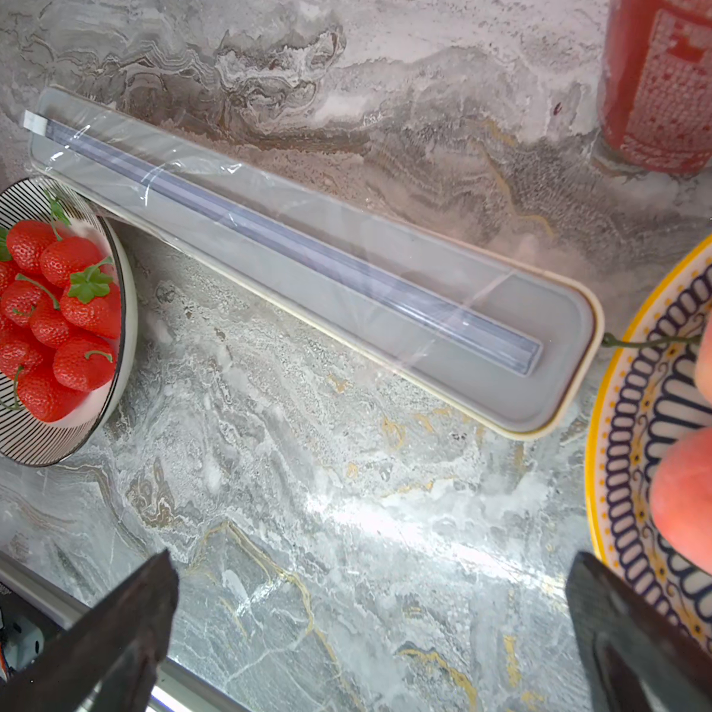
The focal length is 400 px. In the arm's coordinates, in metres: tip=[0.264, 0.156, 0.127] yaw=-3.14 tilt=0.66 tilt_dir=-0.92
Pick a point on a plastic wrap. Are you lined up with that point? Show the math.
Plastic wrap: at (490, 330)
Spot straight below the gripper: (468, 467)
Gap right in the picture ≈ 0.019 m
Gap up in the picture ≈ 0.060 m
Picture right, in the arm's axes = (cos(yaw), sin(yaw)) = (cos(-3.14), sin(-3.14)) = (-1.000, -0.002)
Picture up, in the arm's axes = (-sin(yaw), cos(yaw)) = (0.002, -1.000)
Move = gap right * picture right + gap up * picture up = 0.019 * (-1.000, -0.002) + 0.060 * (0.002, -1.000) = (-0.019, -0.060) m
New position = tip + move = (0.264, 0.156) + (-0.019, -0.060) = (0.245, 0.096) m
Length of the move = sqrt((-0.019)^2 + (-0.060)^2) = 0.063 m
Lined up (within 0.02 m)? 0.063 >= 0.02, so no
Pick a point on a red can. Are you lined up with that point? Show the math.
Red can: at (711, 67)
Spot straight below the gripper: (468, 467)
Gap right in the picture ≈ 0.078 m
Gap up in the picture ≈ 0.118 m
Picture right, in the arm's axes = (cos(yaw), sin(yaw)) = (cos(-3.14), sin(-3.14)) = (-1.000, -0.002)
Picture up, in the arm's axes = (-sin(yaw), cos(yaw)) = (0.002, -1.000)
Move = gap right * picture right + gap up * picture up = 0.078 * (-1.000, -0.002) + 0.118 * (0.002, -1.000) = (-0.078, -0.118) m
New position = tip + move = (0.264, 0.156) + (-0.078, -0.118) = (0.186, 0.038) m
Length of the move = sqrt((-0.078)^2 + (-0.118)^2) = 0.141 m
Lined up (within 0.02 m)? 0.141 >= 0.02, so no
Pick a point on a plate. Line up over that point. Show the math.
Plate: at (35, 443)
Spot straight below the gripper: (468, 467)
Gap right in the picture ≈ -0.354 m
Gap up in the picture ≈ -0.014 m (measured parallel to the ground, though from here the point appears above the landing spot)
Picture right, in the arm's axes = (cos(yaw), sin(yaw)) = (cos(-3.14), sin(-3.14)) = (-1.000, -0.002)
Picture up, in the arm's axes = (-sin(yaw), cos(yaw)) = (0.002, -1.000)
Move = gap right * picture right + gap up * picture up = -0.354 * (-1.000, -0.002) + (-0.014) * (0.002, -1.000) = (0.354, 0.015) m
New position = tip + move = (0.264, 0.156) + (0.354, 0.015) = (0.618, 0.171) m
Length of the move = sqrt(0.354^2 + 0.015^2) = 0.354 m
Already lined up (within 0.02 m)? 0.354 >= 0.02, so no
